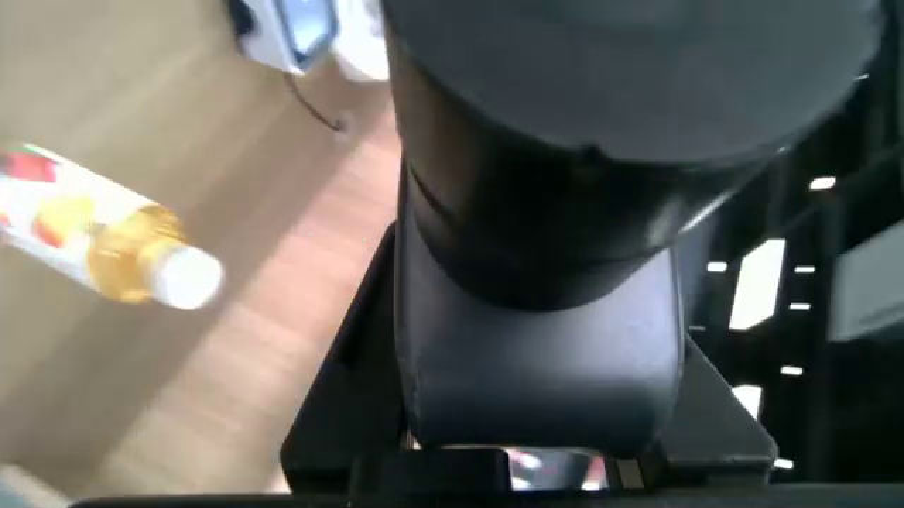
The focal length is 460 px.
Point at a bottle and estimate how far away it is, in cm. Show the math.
Pixel: (79, 223)
Opposite edges: (79, 281), (125, 188)
Apparent span = sqrt((125 - 79)**2 + (281 - 188)**2) = 104 px
Real span ~ 6.8 cm
Distance = focal length * real span / apparent span = 460 * 6.8 / 104 = 30.1 cm
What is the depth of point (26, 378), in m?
0.419
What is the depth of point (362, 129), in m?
0.835
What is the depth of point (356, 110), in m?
0.787
